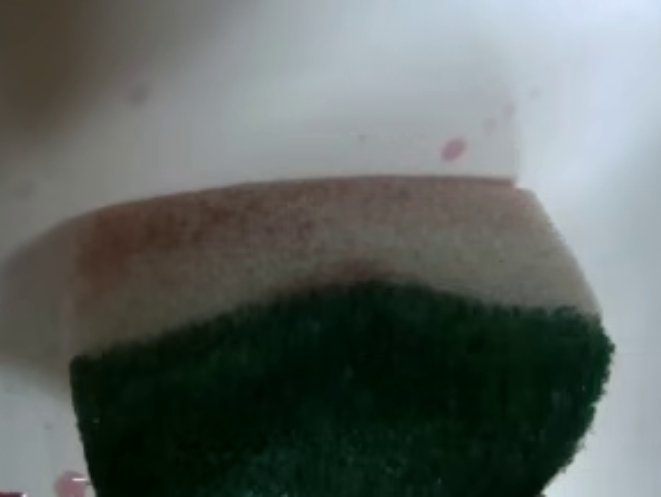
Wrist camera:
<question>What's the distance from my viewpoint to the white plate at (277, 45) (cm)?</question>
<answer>8.6 cm</answer>
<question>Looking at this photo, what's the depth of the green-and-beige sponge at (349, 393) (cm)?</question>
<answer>7.0 cm</answer>
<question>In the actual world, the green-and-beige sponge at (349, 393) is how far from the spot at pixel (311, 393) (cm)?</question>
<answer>0.3 cm</answer>
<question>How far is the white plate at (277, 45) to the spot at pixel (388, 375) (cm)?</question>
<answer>4.0 cm</answer>
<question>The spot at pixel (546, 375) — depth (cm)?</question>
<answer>7.2 cm</answer>
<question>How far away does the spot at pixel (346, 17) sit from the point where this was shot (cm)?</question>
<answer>8.6 cm</answer>
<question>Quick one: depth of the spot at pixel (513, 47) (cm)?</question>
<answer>9.2 cm</answer>
